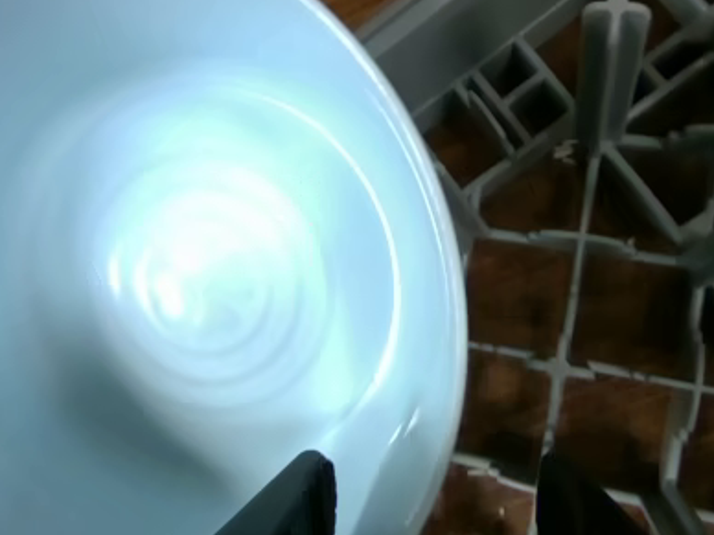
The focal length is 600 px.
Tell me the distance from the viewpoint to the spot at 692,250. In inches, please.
6.7in

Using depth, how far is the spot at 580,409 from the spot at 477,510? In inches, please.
1.9in

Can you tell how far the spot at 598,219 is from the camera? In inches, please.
7.6in

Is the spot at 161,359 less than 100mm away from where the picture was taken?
nope

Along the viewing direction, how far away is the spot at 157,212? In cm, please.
14.6cm

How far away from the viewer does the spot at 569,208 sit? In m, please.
0.196m

